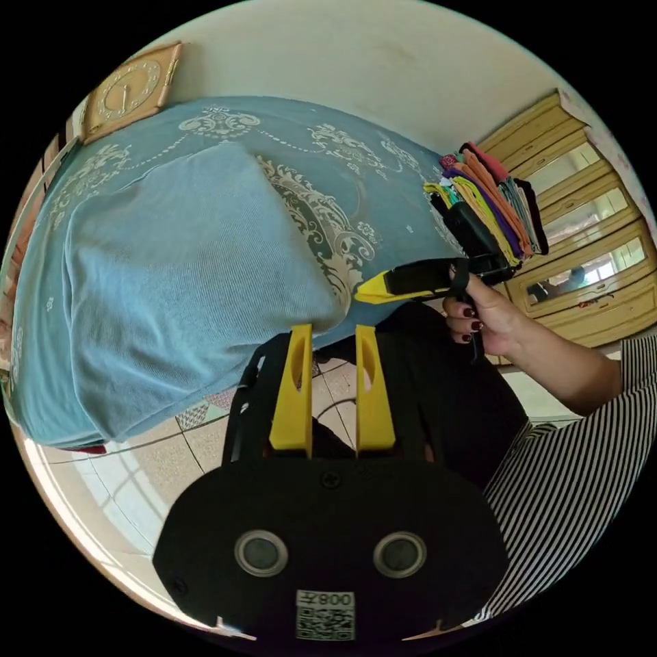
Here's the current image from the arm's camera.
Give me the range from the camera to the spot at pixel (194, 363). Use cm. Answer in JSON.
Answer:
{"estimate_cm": 18.1}
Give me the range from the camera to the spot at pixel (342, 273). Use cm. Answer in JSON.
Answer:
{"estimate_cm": 31.4}
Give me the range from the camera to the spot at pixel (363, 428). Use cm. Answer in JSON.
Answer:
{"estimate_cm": 6.7}
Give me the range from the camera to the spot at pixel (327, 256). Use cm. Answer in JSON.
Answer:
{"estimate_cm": 31.4}
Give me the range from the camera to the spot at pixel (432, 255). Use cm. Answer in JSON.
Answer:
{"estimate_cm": 45.7}
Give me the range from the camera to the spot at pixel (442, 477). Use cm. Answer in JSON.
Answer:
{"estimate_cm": 4.4}
